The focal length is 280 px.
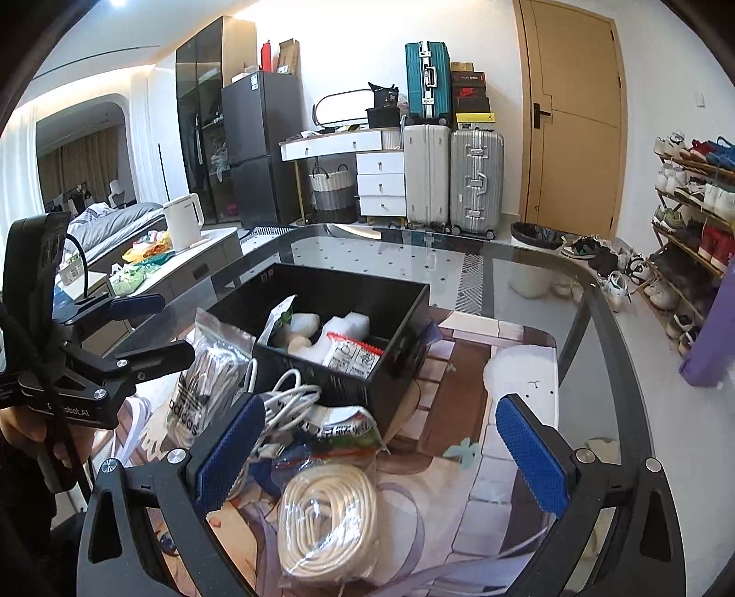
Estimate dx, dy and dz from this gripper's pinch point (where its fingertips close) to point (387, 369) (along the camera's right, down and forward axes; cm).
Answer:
(0.3, -0.5, 4.3)

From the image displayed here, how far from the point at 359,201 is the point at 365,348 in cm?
205.2

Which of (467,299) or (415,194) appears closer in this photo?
(467,299)

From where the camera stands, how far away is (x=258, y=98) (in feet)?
5.016

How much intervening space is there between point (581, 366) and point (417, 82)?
1.873 metres

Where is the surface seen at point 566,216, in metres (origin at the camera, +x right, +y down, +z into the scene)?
(1.520, -0.842, 1.843)

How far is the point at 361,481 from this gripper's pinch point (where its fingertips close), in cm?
7.1

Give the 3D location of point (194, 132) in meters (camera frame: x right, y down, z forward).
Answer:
(-1.881, -1.867, 1.896)

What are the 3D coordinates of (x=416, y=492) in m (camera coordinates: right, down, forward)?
(0.023, 0.114, 0.159)

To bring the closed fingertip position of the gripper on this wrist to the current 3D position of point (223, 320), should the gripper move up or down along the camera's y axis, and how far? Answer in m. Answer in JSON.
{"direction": "up", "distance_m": 0.035}

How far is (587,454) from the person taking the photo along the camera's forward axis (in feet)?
0.199

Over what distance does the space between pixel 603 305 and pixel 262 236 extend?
7.477 ft

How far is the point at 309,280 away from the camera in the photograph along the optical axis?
28.6 centimetres

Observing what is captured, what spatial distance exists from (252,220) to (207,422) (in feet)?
8.282

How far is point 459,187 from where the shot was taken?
1.619 m

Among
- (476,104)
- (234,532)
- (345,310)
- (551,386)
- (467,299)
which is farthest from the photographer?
(476,104)

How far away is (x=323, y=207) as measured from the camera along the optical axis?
2029mm

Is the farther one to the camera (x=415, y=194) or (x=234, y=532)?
(x=415, y=194)

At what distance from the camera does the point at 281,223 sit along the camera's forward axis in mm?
2189

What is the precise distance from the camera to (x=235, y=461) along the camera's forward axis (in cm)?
7.8

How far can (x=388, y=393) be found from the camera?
0.592 ft

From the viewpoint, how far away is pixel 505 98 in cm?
148.0

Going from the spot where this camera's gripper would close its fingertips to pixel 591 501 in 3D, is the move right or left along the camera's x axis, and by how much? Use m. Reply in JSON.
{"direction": "right", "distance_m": 0.050}

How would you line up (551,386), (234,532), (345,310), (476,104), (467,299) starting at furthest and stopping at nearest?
(476,104) → (467,299) → (345,310) → (551,386) → (234,532)

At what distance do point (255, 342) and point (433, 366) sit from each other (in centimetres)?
15.7

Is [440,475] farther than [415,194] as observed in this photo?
No

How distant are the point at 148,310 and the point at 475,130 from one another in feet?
6.079
